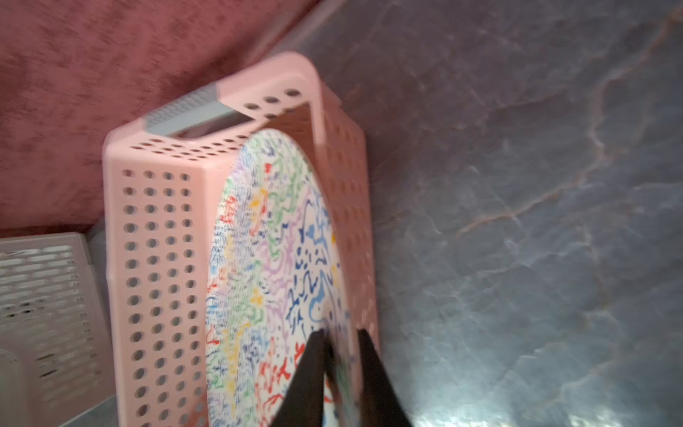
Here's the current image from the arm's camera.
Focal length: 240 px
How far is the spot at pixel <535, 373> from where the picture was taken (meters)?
around 0.142 metres
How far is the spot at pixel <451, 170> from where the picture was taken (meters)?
around 0.158 metres
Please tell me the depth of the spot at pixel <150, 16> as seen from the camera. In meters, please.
around 0.182 metres
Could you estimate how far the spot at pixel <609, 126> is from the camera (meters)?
around 0.126 metres
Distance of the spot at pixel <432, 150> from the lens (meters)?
around 0.163 metres
